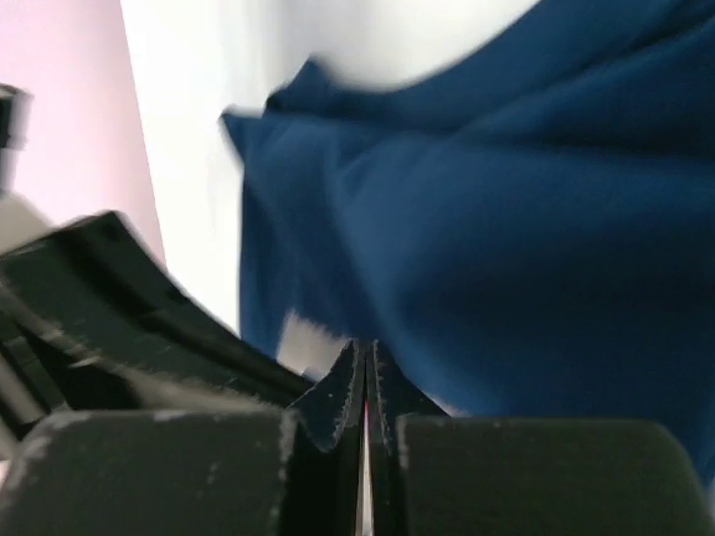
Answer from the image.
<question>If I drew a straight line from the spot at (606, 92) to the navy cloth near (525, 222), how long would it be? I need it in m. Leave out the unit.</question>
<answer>0.044</answer>
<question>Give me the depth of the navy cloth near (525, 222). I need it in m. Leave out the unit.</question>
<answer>0.150</answer>
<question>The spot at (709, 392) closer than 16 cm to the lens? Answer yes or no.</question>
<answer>Yes</answer>
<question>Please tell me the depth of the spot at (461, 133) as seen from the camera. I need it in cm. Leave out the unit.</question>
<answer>17.0</answer>
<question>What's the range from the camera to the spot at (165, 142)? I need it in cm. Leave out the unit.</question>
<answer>52.7</answer>
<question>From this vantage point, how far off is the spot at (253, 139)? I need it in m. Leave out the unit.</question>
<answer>0.261</answer>
